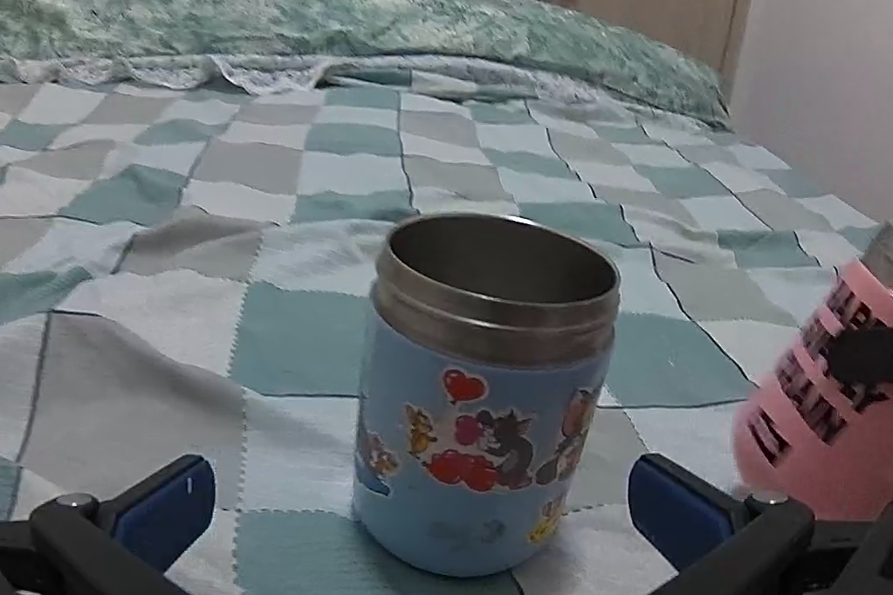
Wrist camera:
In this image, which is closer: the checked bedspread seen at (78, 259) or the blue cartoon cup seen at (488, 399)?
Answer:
blue cartoon cup
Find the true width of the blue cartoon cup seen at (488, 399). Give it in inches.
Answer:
3.0
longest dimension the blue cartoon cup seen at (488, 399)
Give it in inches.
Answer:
5.2
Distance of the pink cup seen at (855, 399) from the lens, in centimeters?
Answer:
17.9
